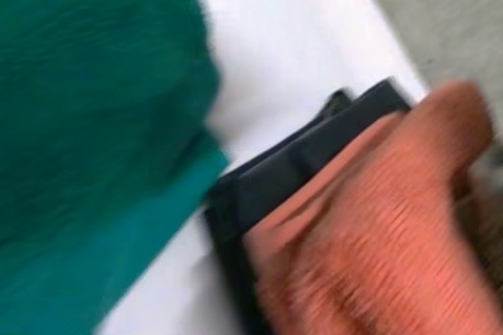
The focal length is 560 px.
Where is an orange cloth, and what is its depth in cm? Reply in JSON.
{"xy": [382, 285], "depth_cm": 14.0}
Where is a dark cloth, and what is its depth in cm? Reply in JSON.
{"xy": [261, 200], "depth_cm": 21.1}
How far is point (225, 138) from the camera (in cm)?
26.0
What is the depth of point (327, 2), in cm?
45.5
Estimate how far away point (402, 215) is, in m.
0.16
